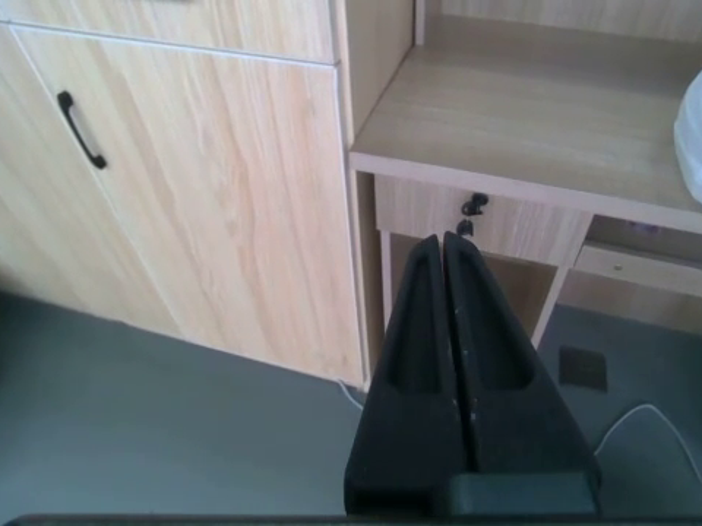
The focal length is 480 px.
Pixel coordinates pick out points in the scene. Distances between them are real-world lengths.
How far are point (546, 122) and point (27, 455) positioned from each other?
3.661 ft

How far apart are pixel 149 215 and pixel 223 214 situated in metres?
0.138

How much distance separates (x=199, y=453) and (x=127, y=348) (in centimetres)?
31.2

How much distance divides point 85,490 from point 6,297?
553 mm

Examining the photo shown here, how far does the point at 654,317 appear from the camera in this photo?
3.719 feet

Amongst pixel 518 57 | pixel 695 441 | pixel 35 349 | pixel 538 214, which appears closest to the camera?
pixel 538 214

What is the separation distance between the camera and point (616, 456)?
0.962 meters

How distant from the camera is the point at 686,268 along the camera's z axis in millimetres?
589

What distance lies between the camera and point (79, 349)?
112.3 cm

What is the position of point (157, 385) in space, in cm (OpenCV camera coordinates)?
(-41.5, 26.3, 106.4)

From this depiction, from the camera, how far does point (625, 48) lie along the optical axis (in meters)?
0.762

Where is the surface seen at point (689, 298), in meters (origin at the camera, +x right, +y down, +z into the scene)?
(0.792, 0.084, 1.055)

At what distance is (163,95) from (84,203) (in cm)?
31.0

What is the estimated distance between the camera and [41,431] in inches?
39.76

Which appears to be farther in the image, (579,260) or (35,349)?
(35,349)

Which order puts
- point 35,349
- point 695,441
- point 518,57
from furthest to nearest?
point 35,349, point 695,441, point 518,57

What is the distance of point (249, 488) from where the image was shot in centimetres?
92.3

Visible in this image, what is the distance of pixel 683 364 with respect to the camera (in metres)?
1.075

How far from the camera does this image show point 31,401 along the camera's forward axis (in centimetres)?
105.1

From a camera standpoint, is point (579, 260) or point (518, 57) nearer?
point (579, 260)

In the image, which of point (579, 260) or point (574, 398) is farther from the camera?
point (574, 398)

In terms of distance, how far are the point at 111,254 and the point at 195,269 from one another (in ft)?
0.555

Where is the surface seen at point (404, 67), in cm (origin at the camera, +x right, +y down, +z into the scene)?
(8.3, -30.1, 73.9)
